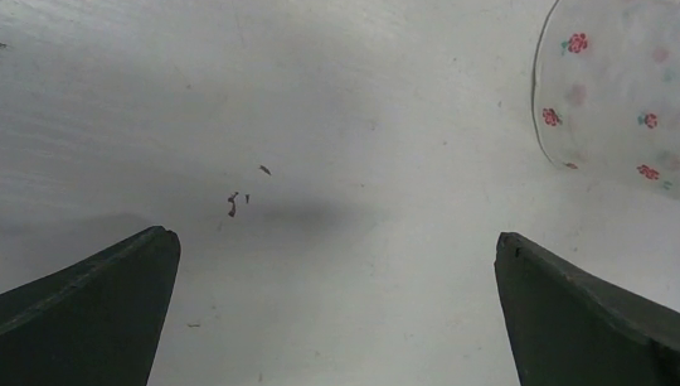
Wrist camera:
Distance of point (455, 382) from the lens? Point (455, 382) sits about 28.5 centimetres away.
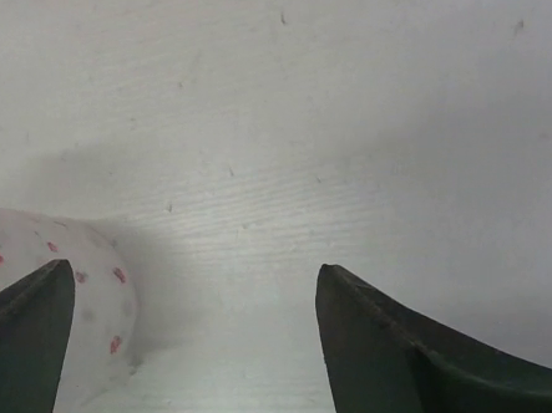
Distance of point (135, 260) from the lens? Point (135, 260) sits about 28.9 centimetres away.
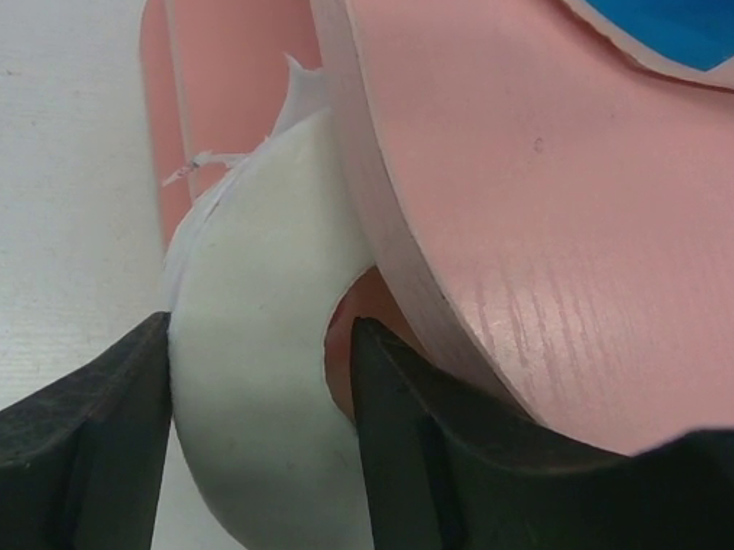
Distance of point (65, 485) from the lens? Point (65, 485) sits about 6.4 centimetres away.
